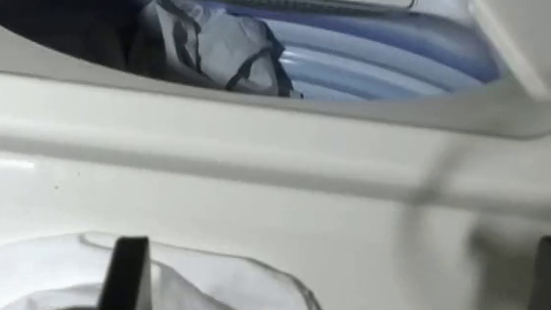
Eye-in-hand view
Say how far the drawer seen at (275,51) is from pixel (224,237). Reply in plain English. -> No drawer in view, so I can't say.
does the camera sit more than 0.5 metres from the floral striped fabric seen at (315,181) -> No floral striped fabric in view, so I can't say.
